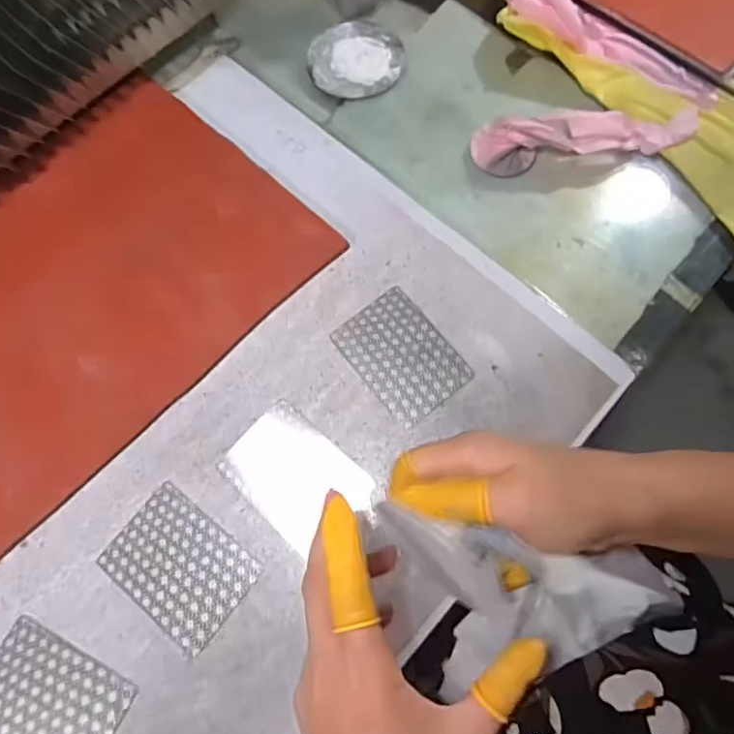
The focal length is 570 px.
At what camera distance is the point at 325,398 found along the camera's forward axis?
15.67 inches

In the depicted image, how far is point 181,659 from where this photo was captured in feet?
1.171

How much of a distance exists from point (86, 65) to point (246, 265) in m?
0.211

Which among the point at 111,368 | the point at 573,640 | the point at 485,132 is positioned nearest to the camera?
the point at 573,640

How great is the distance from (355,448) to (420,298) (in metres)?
0.117

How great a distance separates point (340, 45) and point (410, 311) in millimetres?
262

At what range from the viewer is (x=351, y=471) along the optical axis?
1.253ft

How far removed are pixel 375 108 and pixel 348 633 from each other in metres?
0.396

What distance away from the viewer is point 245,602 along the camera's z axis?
0.364m

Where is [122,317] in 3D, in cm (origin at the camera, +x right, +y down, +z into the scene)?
(-17.4, -3.7, 41.8)

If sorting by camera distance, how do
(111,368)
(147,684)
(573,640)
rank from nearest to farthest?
(573,640) → (147,684) → (111,368)

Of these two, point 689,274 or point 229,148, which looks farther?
point 229,148

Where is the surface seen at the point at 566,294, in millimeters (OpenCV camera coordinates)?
(148, -54, 415)

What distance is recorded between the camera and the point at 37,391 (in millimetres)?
404

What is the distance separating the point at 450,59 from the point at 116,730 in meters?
0.540

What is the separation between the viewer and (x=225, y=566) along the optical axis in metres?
0.371

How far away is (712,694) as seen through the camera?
8.47 inches

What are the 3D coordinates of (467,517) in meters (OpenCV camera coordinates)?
(0.044, 0.065, 0.255)

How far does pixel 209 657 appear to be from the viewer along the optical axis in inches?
14.06

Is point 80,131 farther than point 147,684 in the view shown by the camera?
Yes

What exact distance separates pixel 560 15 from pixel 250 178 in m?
0.286

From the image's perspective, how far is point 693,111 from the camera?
1.393 feet
